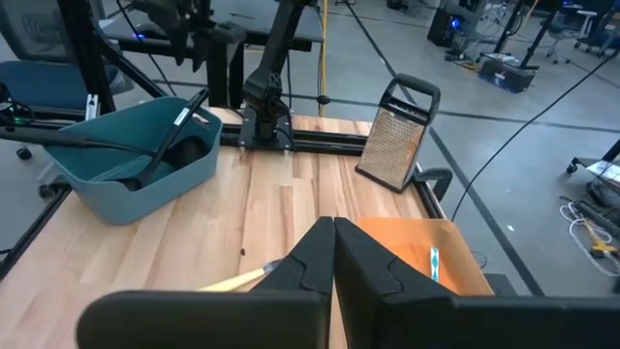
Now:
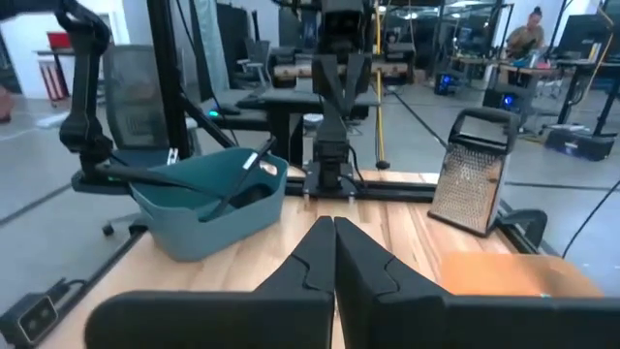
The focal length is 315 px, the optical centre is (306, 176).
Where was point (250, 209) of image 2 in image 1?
[183, 172]
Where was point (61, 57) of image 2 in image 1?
out of view
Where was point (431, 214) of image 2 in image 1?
[358, 169]
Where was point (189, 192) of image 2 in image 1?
[115, 150]
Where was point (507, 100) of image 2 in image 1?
[454, 23]
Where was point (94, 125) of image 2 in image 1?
out of view
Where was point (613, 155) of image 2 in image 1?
[531, 88]
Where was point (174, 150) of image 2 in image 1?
[94, 97]
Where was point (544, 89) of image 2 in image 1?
[491, 12]
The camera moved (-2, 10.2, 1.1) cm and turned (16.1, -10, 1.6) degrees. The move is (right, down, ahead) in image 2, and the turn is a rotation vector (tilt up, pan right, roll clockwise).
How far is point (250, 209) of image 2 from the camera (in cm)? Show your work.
In image 1: (183, 172)
Lens distortion: small
Corrected for the turn = (183, 172) rotated by (-16.1, 10, -1.6) degrees = (241, 263)
Shift in y = 263 - 209 = 54 px
Pixels from centre = 263 - 176 = 87 px
Depth = (focal length * move down - pixels from centre * move ahead) / shift = (315 * 10.2 - 87 * 1.1) / 54 = (3213 - 95.7) / 54 = 3117.3 / 54 = 57.7 cm
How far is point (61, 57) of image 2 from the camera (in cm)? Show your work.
In image 1: out of view, so can't triangulate
Estimated depth: about 518.3 cm
